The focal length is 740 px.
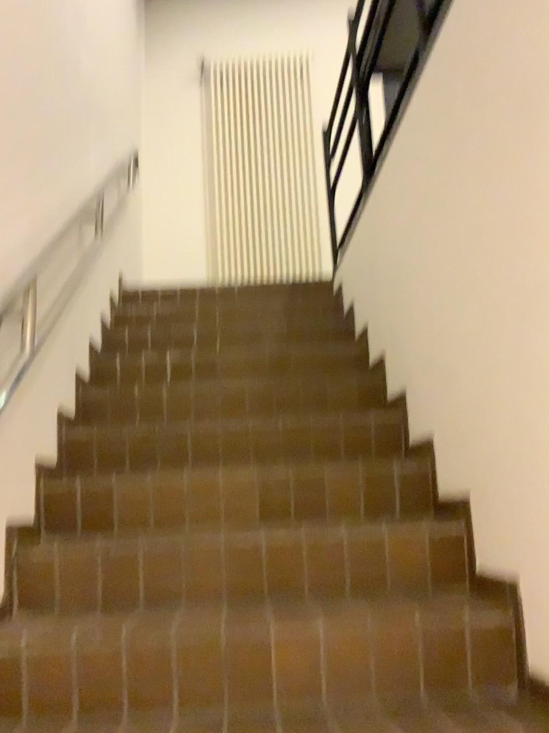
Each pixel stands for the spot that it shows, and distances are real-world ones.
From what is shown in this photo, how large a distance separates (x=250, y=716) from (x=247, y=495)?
776 mm

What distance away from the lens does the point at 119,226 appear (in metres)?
4.36

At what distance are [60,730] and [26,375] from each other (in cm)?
98

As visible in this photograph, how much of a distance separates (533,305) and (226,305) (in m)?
3.03

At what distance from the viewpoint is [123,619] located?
68.5 inches

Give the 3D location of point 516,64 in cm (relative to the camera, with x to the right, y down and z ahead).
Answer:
(48, -60, 149)

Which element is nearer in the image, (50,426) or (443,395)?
(443,395)

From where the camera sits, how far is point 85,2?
132 inches

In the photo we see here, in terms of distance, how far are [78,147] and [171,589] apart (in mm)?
2049

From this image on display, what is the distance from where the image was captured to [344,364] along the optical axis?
3.35 meters

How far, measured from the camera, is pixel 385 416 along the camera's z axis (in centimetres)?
274

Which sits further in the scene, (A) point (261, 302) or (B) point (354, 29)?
(A) point (261, 302)

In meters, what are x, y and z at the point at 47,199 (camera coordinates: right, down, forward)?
(-0.77, -0.56, 2.47)

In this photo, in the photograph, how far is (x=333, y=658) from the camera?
5.21 feet

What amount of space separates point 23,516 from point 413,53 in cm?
207

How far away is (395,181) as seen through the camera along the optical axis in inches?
98.3

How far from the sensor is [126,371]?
11.1 ft

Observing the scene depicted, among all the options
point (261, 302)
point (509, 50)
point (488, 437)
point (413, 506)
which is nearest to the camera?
point (509, 50)

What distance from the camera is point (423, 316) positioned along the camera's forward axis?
225cm

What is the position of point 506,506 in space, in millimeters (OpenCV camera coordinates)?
(502, 303, 1614)

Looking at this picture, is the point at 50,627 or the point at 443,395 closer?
the point at 50,627

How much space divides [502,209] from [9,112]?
1357mm

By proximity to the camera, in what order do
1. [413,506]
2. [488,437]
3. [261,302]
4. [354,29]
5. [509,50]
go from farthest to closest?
1. [261,302]
2. [354,29]
3. [413,506]
4. [488,437]
5. [509,50]
